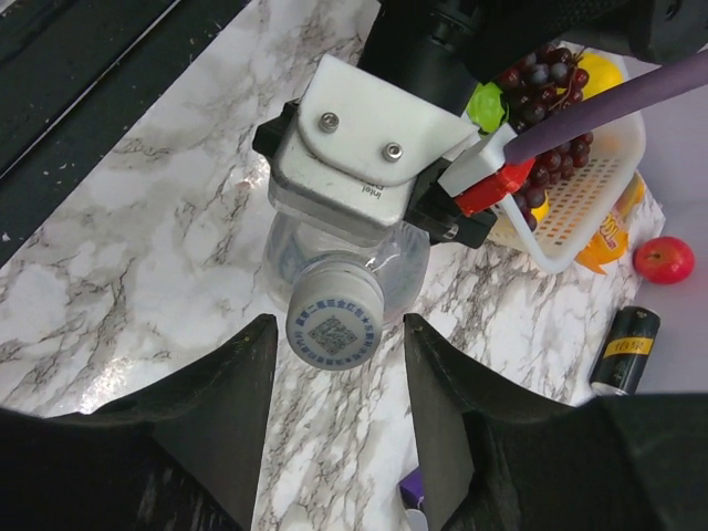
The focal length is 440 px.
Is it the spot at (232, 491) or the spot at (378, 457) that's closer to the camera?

the spot at (232, 491)

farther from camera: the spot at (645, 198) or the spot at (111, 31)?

the spot at (645, 198)

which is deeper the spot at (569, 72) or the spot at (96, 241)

the spot at (569, 72)

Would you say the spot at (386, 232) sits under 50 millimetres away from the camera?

no

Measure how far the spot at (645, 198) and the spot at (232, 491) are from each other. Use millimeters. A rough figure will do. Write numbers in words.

eight hundred forty-seven millimetres

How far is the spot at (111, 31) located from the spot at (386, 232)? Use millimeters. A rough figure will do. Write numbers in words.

three hundred nineteen millimetres

